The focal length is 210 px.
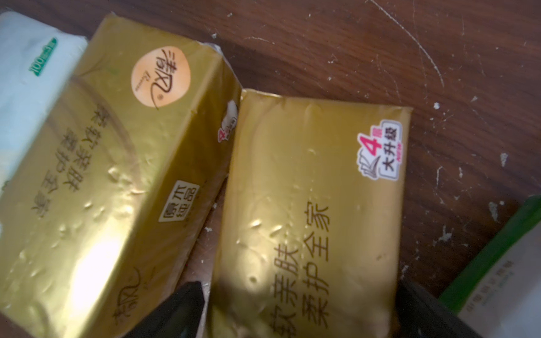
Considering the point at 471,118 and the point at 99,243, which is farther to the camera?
the point at 471,118

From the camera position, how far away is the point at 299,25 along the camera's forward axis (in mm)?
201

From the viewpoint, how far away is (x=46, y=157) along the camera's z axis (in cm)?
12.1

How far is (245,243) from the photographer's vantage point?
0.294ft

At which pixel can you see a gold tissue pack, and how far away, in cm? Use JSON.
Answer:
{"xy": [308, 197], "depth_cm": 8.8}

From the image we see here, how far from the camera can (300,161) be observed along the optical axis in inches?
3.63

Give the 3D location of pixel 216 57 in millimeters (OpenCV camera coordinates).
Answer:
(-28, -57, 121)

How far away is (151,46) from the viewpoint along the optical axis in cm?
12.4

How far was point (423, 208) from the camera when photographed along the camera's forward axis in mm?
144

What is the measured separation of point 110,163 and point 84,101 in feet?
0.123

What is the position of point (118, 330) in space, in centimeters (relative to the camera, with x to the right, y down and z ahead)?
(-8.2, 8.2, 12.2)

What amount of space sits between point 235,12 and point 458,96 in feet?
0.709

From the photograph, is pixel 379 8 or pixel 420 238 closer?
pixel 420 238

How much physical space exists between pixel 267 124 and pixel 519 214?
0.170 metres

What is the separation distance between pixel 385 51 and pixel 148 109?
0.186 meters

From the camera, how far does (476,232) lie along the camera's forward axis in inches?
5.26

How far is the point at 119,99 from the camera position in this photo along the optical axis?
12.0 centimetres

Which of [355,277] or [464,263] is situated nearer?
[355,277]

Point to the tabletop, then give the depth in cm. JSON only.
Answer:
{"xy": [469, 66], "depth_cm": 15.7}
